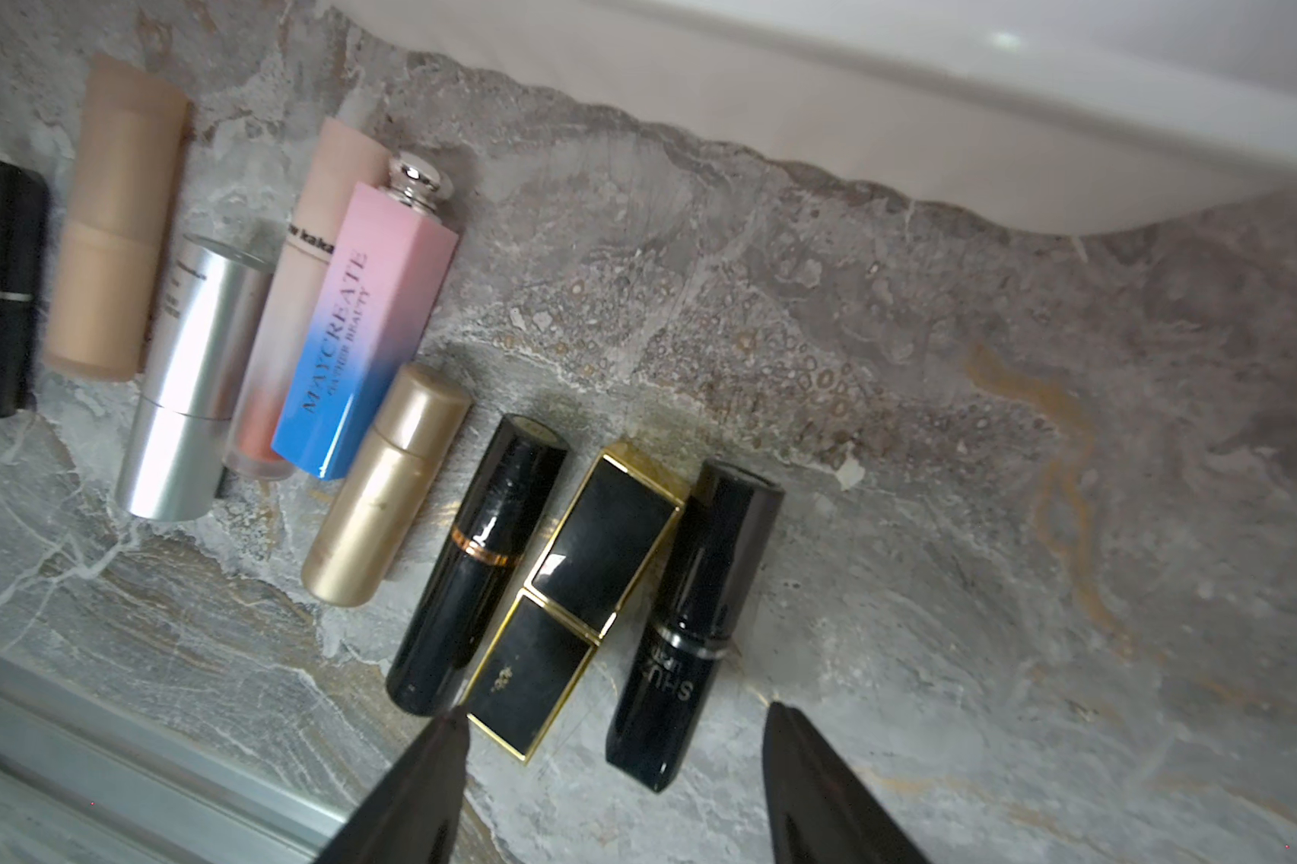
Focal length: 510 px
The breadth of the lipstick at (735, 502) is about 19 mm.
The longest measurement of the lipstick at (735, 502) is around 76 mm.
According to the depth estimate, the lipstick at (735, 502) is 115 mm from the camera.
